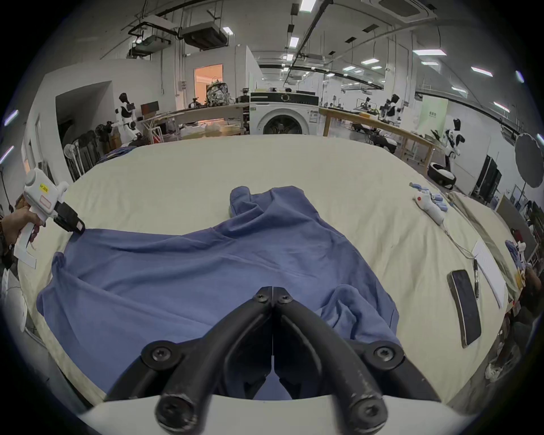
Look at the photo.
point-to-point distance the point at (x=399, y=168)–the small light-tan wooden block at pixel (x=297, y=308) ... Not in frame.
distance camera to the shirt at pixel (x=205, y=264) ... 21.4 cm.
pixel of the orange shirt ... Not visible.
